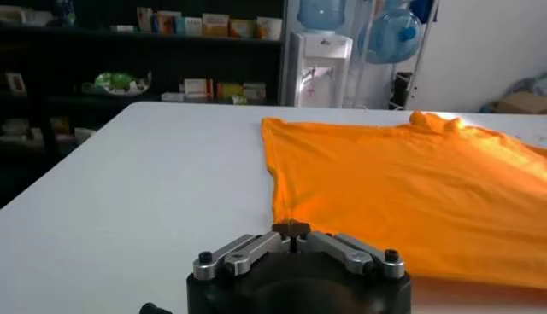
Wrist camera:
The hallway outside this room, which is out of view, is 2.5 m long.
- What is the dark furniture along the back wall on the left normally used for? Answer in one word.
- Storage
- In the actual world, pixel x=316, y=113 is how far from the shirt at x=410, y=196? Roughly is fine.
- 0.34 m
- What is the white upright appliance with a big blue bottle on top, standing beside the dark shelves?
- A water dispenser
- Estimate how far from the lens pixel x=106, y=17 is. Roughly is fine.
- 1.67 m
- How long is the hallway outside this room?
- 2.5 m
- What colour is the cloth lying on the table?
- Bright orange
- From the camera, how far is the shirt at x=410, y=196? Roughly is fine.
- 0.39 m
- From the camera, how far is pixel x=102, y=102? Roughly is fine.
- 1.60 m
